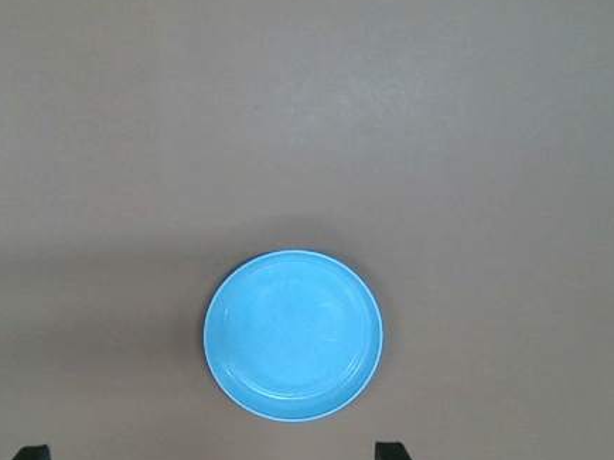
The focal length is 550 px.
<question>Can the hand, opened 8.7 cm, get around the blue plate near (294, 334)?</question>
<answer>no</answer>
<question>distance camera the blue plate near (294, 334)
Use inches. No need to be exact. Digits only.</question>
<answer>25</answer>
